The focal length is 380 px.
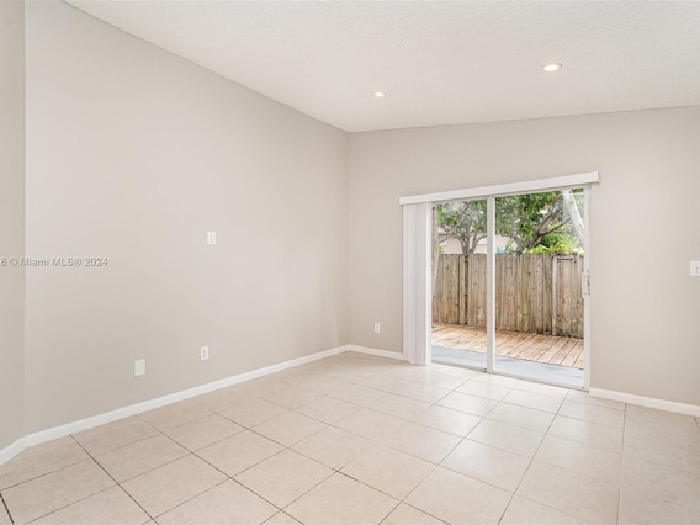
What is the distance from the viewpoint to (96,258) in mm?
2755

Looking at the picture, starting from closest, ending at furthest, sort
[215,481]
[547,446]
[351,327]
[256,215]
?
[215,481]
[547,446]
[256,215]
[351,327]

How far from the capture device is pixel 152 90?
121 inches

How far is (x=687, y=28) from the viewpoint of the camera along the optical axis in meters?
2.24

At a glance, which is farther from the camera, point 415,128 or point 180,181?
point 415,128

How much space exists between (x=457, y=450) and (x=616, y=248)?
2.34 metres

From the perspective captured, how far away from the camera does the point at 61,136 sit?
2566 millimetres

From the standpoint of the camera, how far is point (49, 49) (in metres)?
2.51

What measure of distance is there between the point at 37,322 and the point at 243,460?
163cm

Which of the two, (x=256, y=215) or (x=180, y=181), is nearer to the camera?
(x=180, y=181)

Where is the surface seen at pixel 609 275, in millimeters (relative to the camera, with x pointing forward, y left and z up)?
(3459, -2322, -116)

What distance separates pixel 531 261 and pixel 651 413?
5.31 ft

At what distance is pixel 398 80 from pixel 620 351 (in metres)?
3.07

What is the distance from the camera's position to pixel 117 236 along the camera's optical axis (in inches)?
113

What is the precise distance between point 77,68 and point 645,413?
503 cm

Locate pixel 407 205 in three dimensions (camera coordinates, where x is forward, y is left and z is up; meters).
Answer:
(4.64, -0.69, 0.69)

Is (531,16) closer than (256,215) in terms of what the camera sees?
Yes

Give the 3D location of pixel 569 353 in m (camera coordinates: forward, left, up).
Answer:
(3.86, -2.20, -0.91)

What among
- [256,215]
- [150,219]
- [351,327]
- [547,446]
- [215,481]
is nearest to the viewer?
[215,481]

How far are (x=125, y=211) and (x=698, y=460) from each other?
13.9 ft

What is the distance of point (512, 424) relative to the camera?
9.44 ft

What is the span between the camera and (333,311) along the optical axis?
4.95 meters

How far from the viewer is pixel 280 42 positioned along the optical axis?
2793mm
